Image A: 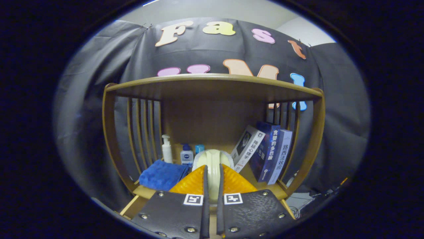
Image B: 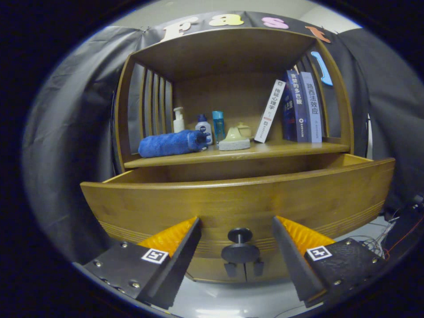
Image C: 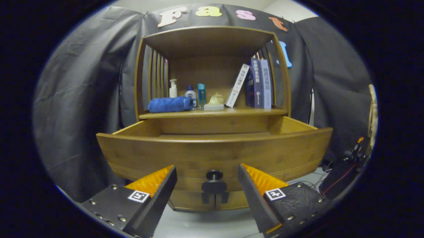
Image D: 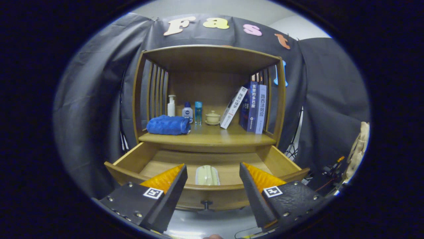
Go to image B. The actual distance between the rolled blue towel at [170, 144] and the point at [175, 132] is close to 22.7 cm.
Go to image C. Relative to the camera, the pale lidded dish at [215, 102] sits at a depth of 41.4 cm.
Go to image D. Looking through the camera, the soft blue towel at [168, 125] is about 38.4 cm away.
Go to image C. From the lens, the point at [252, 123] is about 47.9 cm away.
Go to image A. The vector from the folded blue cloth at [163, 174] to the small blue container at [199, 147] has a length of 19.3 cm.
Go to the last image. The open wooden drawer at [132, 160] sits 25.7 cm from the camera.
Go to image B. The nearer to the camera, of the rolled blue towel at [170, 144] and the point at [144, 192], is the point at [144, 192].
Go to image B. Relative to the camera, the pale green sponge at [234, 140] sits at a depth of 30.9 cm.
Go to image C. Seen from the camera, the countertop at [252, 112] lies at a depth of 35.7 cm.
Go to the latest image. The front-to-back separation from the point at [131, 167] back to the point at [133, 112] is 6.0 cm.
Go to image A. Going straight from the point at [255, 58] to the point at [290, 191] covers 76.3 cm.
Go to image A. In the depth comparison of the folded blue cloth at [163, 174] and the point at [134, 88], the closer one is the point at [134, 88].
